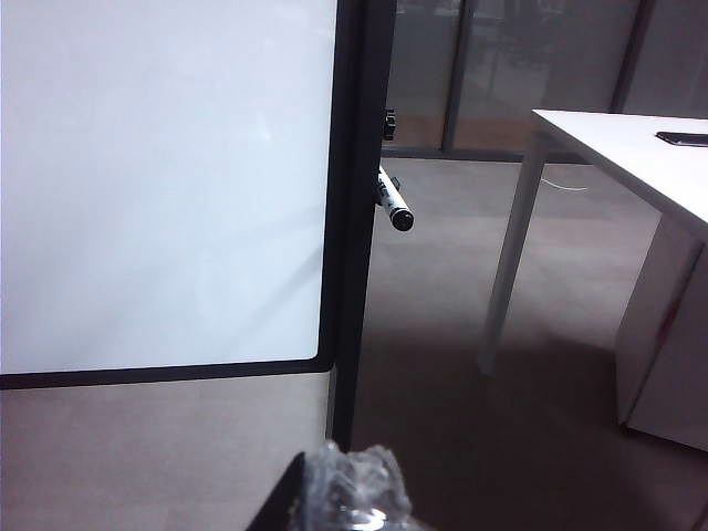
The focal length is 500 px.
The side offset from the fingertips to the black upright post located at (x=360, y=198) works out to 0.3 cm right.
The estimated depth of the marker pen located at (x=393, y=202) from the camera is 35.2 cm.
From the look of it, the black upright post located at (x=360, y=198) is 38.2 cm from the camera.
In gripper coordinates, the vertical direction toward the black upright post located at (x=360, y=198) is down.
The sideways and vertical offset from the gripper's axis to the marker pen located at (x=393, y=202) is 2.7 cm right and 6.6 cm down.
